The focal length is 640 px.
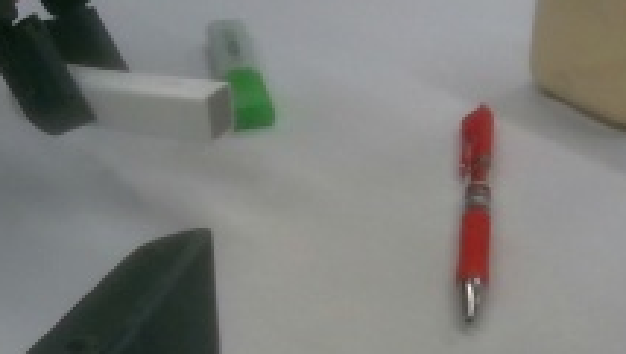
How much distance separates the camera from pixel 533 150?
30.0cm

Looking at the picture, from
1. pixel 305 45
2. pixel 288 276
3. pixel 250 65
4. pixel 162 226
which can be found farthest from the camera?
pixel 305 45

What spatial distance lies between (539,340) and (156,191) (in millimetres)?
175

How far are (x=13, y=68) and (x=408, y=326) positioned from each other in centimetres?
17.4

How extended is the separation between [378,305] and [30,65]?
15.6 centimetres

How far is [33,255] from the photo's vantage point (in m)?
0.259

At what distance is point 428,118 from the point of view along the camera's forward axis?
329 millimetres

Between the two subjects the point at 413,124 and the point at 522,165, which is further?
the point at 413,124

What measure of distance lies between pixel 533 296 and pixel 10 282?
194mm

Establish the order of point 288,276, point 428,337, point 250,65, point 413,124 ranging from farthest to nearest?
point 250,65, point 413,124, point 288,276, point 428,337

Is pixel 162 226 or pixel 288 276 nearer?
pixel 288 276

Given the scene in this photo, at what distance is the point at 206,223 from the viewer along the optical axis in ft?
0.880

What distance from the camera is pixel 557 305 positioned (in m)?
0.217

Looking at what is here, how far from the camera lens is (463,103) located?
0.341m

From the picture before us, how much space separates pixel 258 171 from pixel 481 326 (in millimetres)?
131

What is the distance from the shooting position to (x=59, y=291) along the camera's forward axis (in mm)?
241

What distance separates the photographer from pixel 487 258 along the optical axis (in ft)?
0.741

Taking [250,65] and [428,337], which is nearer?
[428,337]

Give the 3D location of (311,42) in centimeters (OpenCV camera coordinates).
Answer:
(0.1, -8.5, 41.7)

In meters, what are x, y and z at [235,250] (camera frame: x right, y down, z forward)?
(-0.030, 0.029, 0.253)

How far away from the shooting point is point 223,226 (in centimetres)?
26.6

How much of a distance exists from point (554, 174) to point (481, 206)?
5.6 centimetres

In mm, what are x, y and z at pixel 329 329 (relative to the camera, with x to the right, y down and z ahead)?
(6, 52, 216)
